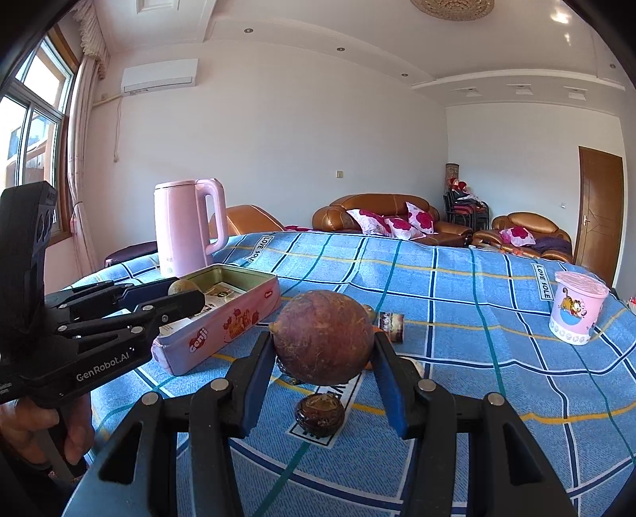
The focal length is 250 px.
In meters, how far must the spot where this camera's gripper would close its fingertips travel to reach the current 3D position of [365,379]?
0.111

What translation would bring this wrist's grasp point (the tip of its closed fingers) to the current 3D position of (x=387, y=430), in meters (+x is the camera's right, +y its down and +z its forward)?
(0.050, 0.083, 0.024)

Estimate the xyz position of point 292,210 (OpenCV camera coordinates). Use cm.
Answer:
(-30.9, -69.1, 262.4)

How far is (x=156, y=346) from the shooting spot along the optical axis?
0.656 feet

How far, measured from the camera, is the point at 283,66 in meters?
2.023

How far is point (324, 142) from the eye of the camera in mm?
2574

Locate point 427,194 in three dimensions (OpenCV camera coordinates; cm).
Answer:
(176.8, -131.4, 364.4)

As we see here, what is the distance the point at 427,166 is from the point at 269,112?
2.716 meters

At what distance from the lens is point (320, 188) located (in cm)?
271.7

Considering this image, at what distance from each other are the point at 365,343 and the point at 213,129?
256.5 centimetres

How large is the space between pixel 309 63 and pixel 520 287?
125.82 inches

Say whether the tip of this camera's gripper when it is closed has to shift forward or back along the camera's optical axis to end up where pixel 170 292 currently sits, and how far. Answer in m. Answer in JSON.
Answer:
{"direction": "forward", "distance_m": 0.035}

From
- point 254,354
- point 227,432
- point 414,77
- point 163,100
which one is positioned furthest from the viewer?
point 414,77

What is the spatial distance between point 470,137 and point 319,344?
4.840m

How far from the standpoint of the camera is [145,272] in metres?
0.492

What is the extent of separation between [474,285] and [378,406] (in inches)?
12.01

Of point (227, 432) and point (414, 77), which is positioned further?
point (414, 77)

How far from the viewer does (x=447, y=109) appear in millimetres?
3438

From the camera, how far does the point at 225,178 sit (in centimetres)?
214.4

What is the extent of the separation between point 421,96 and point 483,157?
1.499 metres

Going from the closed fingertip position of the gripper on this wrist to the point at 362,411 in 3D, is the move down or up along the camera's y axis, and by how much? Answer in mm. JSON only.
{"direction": "down", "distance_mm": 76}

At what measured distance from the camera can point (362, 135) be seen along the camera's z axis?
2790mm

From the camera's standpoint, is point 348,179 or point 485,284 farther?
point 348,179

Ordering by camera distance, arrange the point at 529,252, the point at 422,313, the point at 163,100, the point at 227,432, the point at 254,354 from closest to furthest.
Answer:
the point at 227,432
the point at 254,354
the point at 422,313
the point at 163,100
the point at 529,252

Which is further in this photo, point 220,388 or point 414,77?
point 414,77

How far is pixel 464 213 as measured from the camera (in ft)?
10.770

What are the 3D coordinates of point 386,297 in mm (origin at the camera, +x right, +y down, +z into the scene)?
(104, 37, 375)
